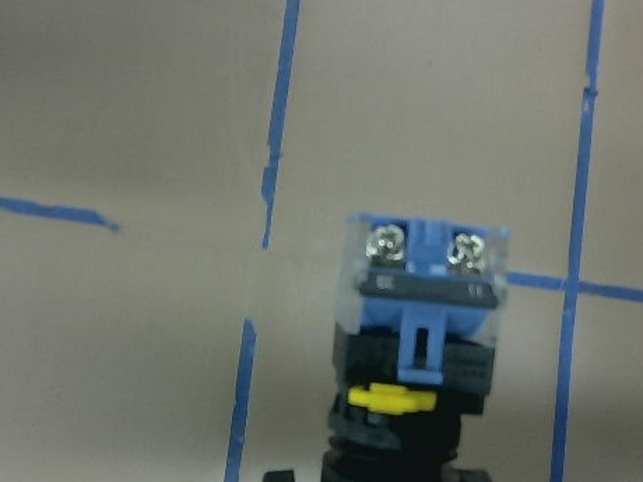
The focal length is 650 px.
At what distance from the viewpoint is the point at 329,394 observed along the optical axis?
0.46 metres

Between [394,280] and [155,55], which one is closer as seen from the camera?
[394,280]

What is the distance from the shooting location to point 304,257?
1.555 ft

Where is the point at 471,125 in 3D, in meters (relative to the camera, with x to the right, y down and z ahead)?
(0.115, -0.089, 0.502)

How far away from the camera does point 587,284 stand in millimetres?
497

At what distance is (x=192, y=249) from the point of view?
0.47m

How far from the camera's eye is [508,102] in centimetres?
50.8

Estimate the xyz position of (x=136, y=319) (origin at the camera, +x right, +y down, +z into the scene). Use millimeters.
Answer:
(-130, 55, 455)

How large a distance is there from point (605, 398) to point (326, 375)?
21.5 centimetres

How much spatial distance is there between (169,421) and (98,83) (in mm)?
247

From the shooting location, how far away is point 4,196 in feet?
1.49

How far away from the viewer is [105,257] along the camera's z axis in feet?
1.50

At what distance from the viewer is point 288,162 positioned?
48.2cm

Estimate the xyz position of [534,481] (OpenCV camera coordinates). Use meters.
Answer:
(0.159, 0.179, 0.473)

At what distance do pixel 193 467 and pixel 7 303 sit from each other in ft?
0.56

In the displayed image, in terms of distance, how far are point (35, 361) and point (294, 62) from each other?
28.3 cm

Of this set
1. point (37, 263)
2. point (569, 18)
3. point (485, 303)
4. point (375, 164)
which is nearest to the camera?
point (485, 303)

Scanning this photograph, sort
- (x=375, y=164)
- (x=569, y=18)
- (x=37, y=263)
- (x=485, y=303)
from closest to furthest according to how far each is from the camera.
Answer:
(x=485, y=303) < (x=37, y=263) < (x=375, y=164) < (x=569, y=18)

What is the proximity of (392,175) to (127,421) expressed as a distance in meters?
0.26

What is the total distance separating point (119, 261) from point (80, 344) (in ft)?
0.21

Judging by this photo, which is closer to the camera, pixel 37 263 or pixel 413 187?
pixel 37 263

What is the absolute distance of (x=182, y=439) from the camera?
448 mm
